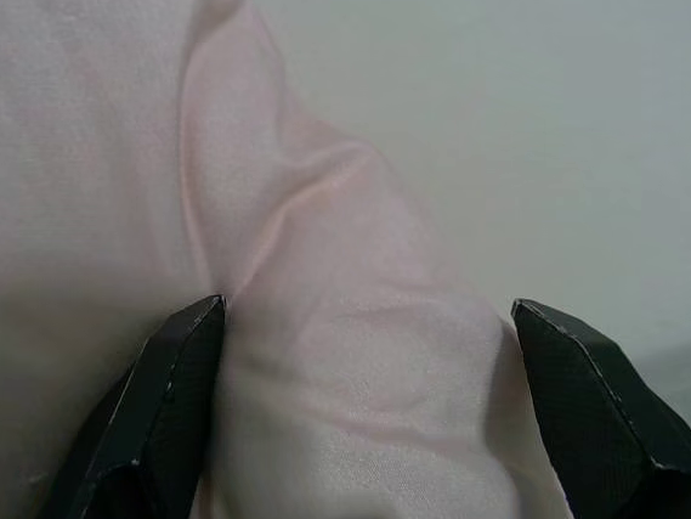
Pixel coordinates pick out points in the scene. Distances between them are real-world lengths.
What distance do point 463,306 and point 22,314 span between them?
82 millimetres

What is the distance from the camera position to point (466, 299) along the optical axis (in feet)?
0.36

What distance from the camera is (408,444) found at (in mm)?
91

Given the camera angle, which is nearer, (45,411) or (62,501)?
(62,501)

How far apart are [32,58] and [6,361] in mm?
51

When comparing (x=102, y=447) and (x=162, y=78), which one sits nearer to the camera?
(x=102, y=447)

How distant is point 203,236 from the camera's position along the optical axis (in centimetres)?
10.0

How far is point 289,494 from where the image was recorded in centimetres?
8.3

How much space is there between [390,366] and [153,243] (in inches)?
2.04

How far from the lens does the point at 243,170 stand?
0.10 m

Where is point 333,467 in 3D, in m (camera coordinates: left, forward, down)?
(0.002, 0.084, 0.035)

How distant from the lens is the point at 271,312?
0.325 feet

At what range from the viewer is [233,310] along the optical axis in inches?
3.94

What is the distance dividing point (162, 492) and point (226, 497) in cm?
1.9

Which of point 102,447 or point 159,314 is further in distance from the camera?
point 159,314

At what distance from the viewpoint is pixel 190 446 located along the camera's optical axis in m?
0.08

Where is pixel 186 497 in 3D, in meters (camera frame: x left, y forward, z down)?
(0.025, 0.079, 0.038)

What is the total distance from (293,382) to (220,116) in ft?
0.19

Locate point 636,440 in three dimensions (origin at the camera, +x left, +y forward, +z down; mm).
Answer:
(-41, 71, 25)

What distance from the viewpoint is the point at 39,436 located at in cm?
7.9

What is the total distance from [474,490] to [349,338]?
3.6 cm
